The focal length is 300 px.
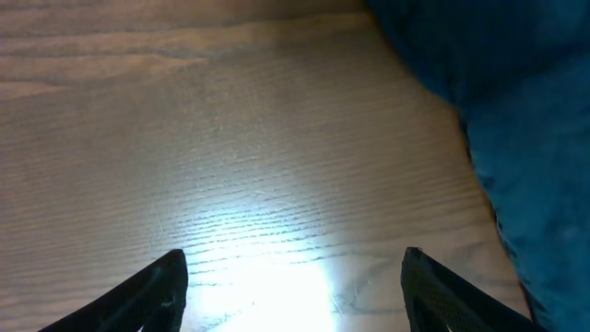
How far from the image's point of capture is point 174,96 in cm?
21.6

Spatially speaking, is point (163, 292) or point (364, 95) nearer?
point (163, 292)

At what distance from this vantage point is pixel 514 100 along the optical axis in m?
0.193

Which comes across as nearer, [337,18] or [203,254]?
[337,18]

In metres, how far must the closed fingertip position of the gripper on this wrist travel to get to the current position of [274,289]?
0.163

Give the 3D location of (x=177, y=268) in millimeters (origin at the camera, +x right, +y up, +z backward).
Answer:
(-34, -30, -87)

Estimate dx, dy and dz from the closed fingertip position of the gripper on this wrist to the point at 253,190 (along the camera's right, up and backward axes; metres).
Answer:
(-0.029, 0.015, -0.135)

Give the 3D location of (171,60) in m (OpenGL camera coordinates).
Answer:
(-0.086, 0.074, -0.212)

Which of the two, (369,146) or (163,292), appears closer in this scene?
(163,292)

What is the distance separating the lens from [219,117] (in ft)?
0.722

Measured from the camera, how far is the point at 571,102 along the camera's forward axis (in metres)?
0.188

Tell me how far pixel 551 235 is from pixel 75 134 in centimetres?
35.0

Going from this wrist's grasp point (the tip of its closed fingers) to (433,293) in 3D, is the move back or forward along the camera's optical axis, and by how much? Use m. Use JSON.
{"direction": "back", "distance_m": 0.020}

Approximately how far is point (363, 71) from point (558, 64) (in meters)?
0.119

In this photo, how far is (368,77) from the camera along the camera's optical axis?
0.723ft

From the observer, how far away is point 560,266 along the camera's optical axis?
21.2 centimetres

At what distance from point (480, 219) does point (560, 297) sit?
71 millimetres

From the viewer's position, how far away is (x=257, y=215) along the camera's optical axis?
233mm

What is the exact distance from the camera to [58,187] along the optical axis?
0.223 metres

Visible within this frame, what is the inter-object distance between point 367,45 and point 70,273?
288 millimetres

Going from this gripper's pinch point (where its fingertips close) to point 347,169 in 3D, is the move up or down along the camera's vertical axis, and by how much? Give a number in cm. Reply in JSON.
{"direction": "up", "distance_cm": 3.1}

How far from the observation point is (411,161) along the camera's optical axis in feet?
0.760

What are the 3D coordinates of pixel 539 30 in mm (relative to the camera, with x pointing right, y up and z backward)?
(158, 85, -189)

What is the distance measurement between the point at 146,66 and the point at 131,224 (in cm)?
11.9

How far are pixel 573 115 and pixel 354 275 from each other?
7.30 inches
